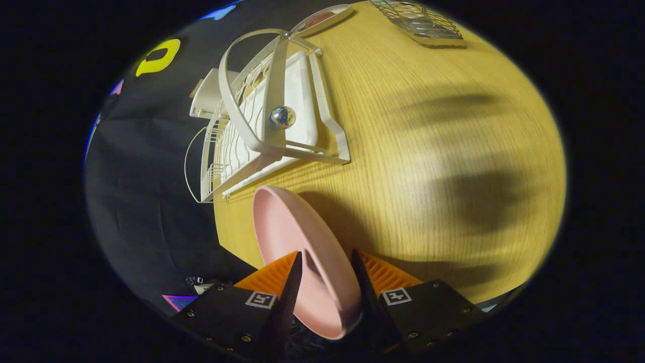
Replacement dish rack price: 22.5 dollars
[request] From where this photo was taken, how far away is point 345,130? Answer in mm. Number only.
[reply] 157
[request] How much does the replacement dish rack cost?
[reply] 22.5 dollars
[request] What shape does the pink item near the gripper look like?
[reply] It looks like a shallow oval dish with a raised rim.
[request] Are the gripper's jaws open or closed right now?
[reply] The jaws are open, with a gap between the two fingers.
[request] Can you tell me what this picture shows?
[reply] A fisheye view shows a gripper with orange and black fingers at a pink dish, beside a white rack on a wood-grain table with dark fabric behind it.
